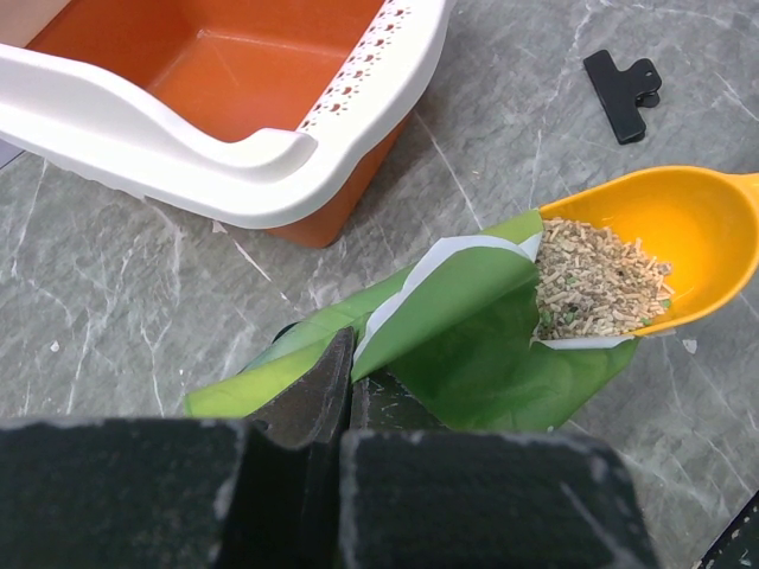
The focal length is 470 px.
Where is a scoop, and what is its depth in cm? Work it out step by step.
Position in the image: (694, 216)
Edges: (641, 171), (696, 318)
Span in the image = √((696 − 641)² + (318 − 171)²) = 157 px
Real span ≈ 5.8 cm
Distance from the camera = focal length × real span / span in the image = 470 × 5.8 / 157 = 17.4 cm
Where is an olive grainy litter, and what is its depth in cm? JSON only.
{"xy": [601, 287], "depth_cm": 18.5}
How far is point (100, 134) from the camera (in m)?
0.327
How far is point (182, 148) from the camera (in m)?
0.289
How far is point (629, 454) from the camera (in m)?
0.281
